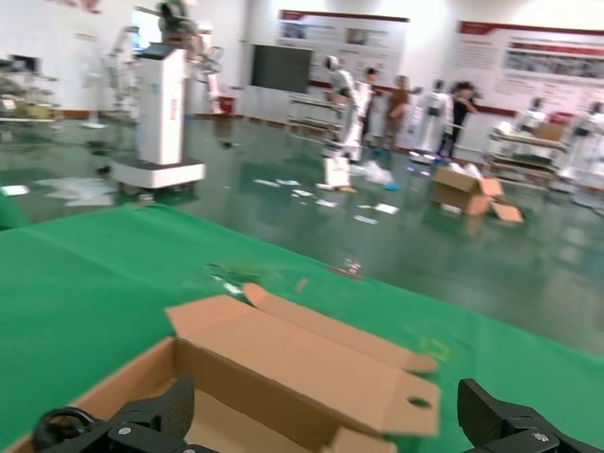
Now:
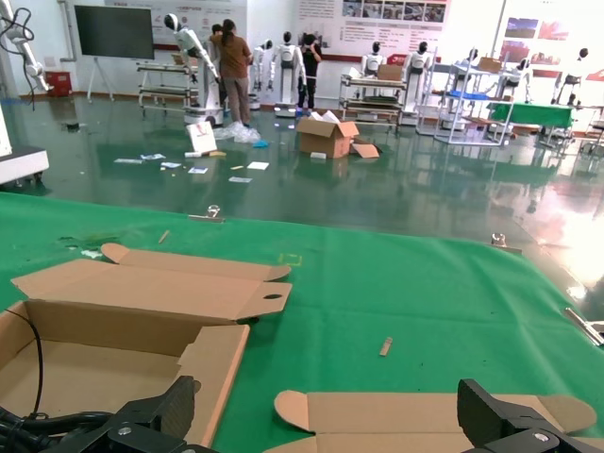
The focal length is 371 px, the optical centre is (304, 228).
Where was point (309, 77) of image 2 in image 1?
[455, 126]
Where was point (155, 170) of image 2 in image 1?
[287, 195]
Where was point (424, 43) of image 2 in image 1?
[598, 104]
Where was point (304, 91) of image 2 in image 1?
[444, 139]
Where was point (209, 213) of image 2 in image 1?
[347, 268]
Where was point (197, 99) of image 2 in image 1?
[338, 134]
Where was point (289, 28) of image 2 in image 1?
[441, 76]
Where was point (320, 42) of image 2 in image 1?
[473, 93]
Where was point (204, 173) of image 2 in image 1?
[331, 206]
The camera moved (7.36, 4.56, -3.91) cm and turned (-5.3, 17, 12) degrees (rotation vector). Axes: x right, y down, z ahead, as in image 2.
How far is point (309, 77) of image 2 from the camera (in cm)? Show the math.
In image 1: (455, 126)
Lens distortion: small
Without the rotation = (455, 126) rotated by (5.3, -17, -12) degrees = (314, 79)
Disparity in x = 314 − 309 = 5 px, too small to triangulate
Depth by eye ≈ 546.3 cm
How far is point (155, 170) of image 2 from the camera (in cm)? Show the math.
In image 1: (287, 195)
Lens distortion: small
Without the rotation = (287, 195) rotated by (5.3, -17, -12) degrees = (160, 174)
Disparity in x = 160 − 155 = 5 px, too small to triangulate
Depth by eye ≈ 339.6 cm
